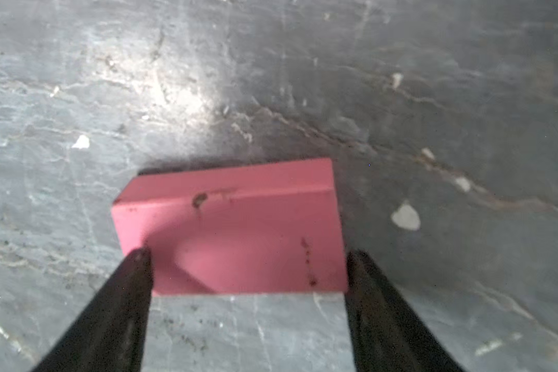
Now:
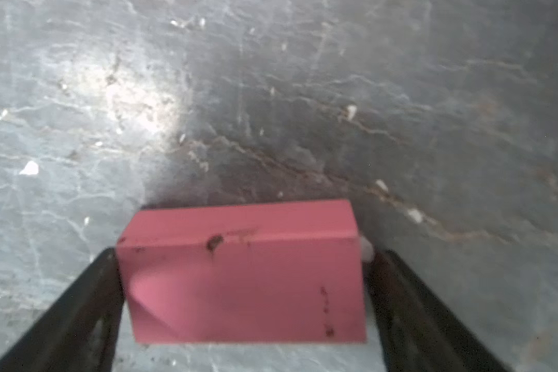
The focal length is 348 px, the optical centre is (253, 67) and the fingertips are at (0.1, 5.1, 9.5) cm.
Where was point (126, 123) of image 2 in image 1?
[170, 97]
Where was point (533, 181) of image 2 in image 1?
out of view
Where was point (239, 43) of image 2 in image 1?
[281, 14]
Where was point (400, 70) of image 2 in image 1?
[448, 35]
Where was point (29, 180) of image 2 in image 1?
[81, 153]
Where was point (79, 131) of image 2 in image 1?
[126, 106]
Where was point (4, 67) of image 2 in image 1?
[54, 46]
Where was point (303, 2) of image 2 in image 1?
out of view
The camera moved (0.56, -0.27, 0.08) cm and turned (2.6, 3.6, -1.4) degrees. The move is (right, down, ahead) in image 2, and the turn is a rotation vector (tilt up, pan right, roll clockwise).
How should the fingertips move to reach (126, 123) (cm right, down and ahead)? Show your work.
Match in image 1: (170, 97)
Lens distortion: small
With the camera's turn undone = (170, 97) rotated by (-2.6, -3.6, 1.4) degrees = (145, 111)
Parallax in x = 145 − 126 = 19 px
Pixels from centre = 145 − 253 = -108 px
Depth = (focal length × move right − pixels from centre × move ahead) ÷ parallax = (348 × 0.56 − (-108) × 0.08) ÷ 19 = (194.88 − (-8.64)) ÷ 19 = 203.52 ÷ 19 = 10.7 cm
Right of the camera = (x − centre x) × depth ÷ focal length = (126 − 253) × 10.7 ÷ 348 = -3.9 cm
Down from the camera = (y − centre y) × depth ÷ focal length = (123 − 67) × 10.7 ÷ 348 = 1.7 cm
From the fingertips = (right, down, depth) − fingertips = (-3.9, 1.7, 10.7) − (0.1, 5.1, 9.5) = (-4.0, -3.4, 1.2) cm
Between the fingers? no
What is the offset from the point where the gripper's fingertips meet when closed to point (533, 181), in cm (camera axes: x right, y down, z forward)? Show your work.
Match in image 1: out of view, so can't triangulate
Depth ≈ 8.9 cm
Right of the camera ≈ 7.2 cm
Down from the camera ≈ 2.7 cm
From the fingertips = (right, down, depth) − fingertips = (7.2, 2.7, 8.9) − (0.1, 5.1, 9.5) = (7.1, -2.4, -0.6) cm
Between the fingers? no
